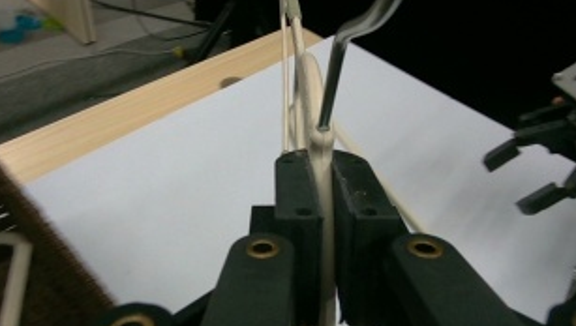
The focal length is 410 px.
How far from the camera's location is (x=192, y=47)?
6.238 feet

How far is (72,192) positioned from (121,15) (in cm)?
183.5

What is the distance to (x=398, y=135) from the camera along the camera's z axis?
0.595 metres

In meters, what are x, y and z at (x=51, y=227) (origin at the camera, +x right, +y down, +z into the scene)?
(-0.161, 0.044, 0.275)

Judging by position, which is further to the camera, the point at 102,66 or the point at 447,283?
the point at 102,66

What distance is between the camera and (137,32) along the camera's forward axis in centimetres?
191.8

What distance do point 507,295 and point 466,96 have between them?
2.723ft

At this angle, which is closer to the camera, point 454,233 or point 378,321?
point 378,321

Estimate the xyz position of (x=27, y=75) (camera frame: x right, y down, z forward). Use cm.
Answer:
(-103.5, -34.7, 159.3)

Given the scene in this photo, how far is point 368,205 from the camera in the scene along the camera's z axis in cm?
8.2

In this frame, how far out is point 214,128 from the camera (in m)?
0.547

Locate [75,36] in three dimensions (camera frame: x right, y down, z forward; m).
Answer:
(-0.957, -0.572, 1.812)

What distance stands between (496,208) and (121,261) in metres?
0.448

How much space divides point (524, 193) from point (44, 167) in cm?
61.7

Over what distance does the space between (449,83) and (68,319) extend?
1108 mm

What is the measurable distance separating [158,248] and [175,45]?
1655 millimetres

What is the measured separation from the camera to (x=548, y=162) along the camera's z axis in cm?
60.3

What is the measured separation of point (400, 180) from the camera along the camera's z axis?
53.0cm

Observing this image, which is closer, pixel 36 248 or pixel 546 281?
pixel 36 248

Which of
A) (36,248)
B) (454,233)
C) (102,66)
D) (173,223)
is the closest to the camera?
(36,248)

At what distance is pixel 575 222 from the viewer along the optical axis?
526mm

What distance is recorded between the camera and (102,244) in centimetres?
40.6

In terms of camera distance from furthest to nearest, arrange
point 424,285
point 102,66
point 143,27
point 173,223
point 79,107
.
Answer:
1. point 143,27
2. point 102,66
3. point 79,107
4. point 173,223
5. point 424,285
